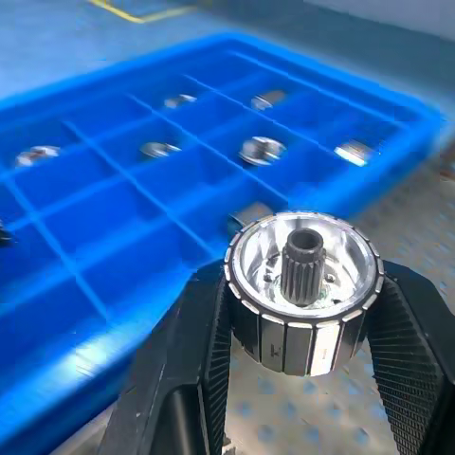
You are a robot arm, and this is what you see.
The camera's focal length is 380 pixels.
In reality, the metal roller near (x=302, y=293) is 3.1 cm wide.
